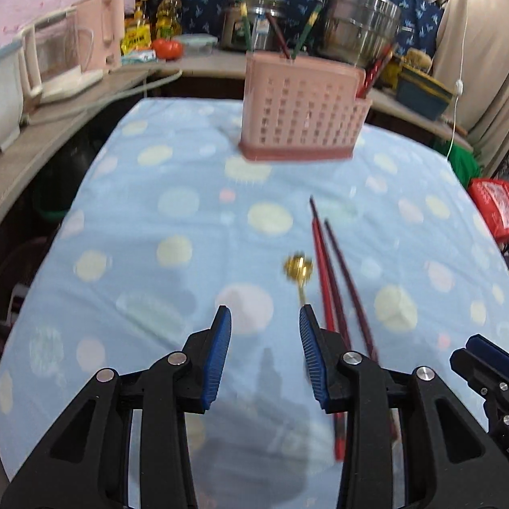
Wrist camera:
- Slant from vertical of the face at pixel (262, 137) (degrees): 2
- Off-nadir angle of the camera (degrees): 35
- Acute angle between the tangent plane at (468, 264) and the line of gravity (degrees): 90
